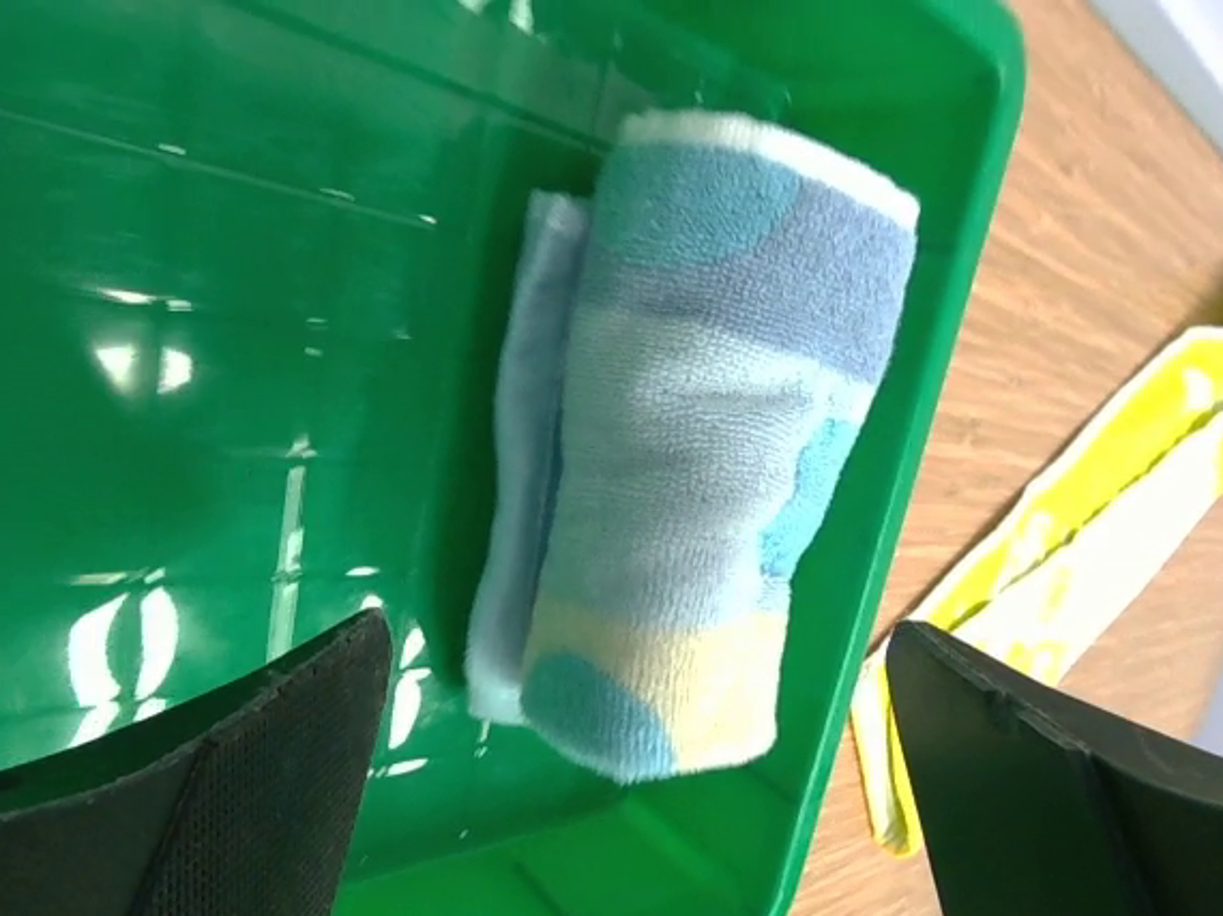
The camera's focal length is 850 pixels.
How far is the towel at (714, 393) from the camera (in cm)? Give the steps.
True size ≈ 12.9 cm
Edge pixels: (625, 782), (776, 128)
Size in the image = √((776 - 625)² + (782 - 128)²) = 671 px
Distance = focal length × true size / size in the image = 850 × 12.9 / 671 = 16.3 cm
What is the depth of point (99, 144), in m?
0.136
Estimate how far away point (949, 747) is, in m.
0.117
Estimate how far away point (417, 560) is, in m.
0.198
